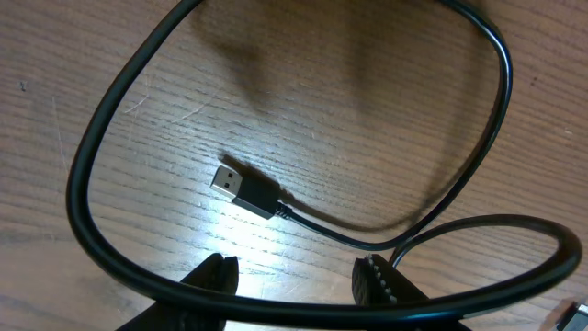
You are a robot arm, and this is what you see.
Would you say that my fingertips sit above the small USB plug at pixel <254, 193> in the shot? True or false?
false

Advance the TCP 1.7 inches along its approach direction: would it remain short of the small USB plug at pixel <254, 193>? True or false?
true

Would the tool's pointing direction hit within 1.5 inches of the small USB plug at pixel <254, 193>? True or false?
true

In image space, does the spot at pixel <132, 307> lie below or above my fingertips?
below

